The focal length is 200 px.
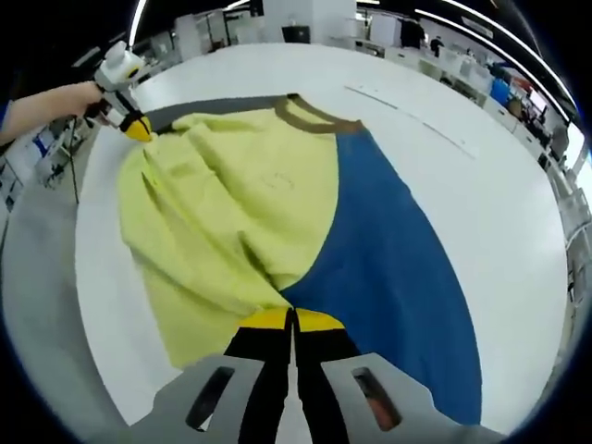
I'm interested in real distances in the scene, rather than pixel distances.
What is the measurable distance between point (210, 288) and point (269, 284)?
0.041 meters

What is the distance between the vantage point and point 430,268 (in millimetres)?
123

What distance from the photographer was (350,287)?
0.122 metres

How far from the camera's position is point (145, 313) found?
116 millimetres

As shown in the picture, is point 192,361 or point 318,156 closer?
point 192,361

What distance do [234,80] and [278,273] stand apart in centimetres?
49.2

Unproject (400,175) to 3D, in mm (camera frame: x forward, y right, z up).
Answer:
(180, 113, 49)

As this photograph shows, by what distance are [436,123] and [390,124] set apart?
12.3 cm

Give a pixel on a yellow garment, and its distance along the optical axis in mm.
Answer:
(230, 213), 155 mm

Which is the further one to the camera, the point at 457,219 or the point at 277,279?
the point at 457,219

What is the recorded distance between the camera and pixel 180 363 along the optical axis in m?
0.096

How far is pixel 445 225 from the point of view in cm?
14.6

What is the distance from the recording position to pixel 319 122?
22.6cm

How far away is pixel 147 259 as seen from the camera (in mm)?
131

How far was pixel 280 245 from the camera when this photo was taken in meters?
0.133

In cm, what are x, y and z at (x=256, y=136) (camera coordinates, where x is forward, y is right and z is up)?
(21.4, -4.3, 10.2)

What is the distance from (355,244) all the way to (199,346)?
0.440ft

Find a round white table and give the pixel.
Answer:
(481, 185)
